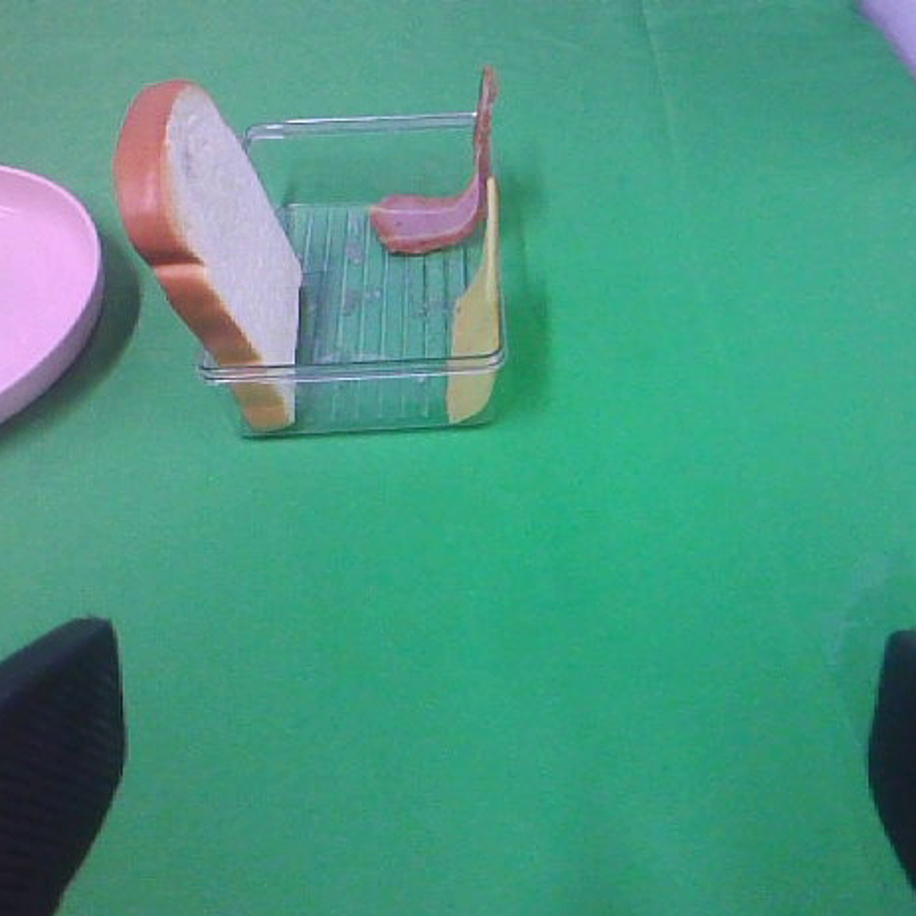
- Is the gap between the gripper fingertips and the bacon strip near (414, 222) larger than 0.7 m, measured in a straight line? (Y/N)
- N
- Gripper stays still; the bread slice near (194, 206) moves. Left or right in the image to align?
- right
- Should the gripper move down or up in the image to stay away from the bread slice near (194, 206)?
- down
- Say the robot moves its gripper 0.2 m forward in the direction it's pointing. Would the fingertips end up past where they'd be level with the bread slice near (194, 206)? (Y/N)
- N
